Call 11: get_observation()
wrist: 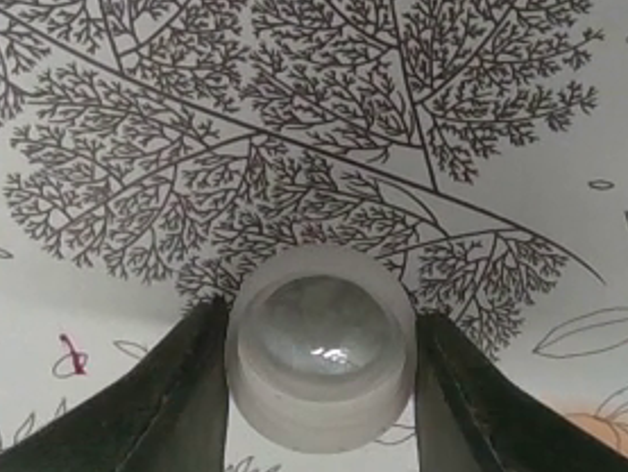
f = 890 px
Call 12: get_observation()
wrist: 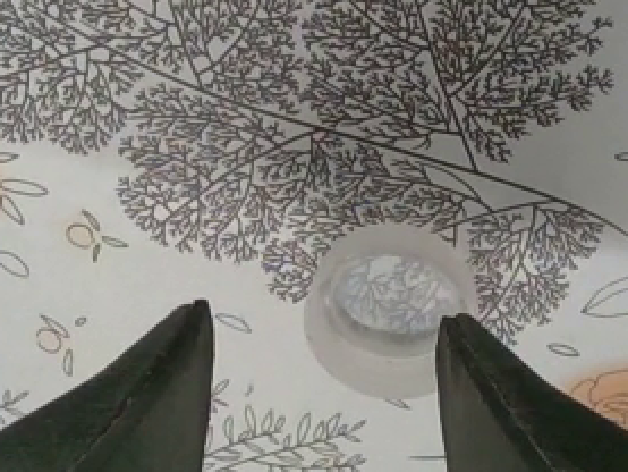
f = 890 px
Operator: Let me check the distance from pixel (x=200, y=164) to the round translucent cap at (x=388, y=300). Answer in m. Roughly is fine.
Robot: 0.05m
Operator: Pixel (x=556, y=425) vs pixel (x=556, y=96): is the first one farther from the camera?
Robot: nope
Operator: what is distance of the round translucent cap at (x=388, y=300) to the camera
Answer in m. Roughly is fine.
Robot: Roughly 0.18m from the viewpoint.
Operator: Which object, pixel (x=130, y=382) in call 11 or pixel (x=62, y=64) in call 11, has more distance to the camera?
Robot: Pixel (x=62, y=64) in call 11.
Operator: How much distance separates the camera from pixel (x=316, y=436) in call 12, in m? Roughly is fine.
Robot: Around 0.20m.
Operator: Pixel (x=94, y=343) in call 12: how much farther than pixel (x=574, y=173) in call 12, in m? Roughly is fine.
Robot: Pixel (x=94, y=343) in call 12 sits 0.04m further back.
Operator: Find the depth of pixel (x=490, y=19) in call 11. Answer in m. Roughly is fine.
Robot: Depth: 0.13m.
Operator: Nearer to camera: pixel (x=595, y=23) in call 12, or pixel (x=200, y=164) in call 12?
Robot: Pixel (x=595, y=23) in call 12, I think.
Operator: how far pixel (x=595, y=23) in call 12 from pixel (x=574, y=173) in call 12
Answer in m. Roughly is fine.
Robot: approx 0.03m
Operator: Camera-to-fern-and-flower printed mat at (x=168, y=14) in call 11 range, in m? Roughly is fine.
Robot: Depth: 0.13m.
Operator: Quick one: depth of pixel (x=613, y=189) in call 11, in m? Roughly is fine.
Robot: Depth: 0.14m.
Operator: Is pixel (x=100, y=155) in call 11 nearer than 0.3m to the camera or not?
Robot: yep
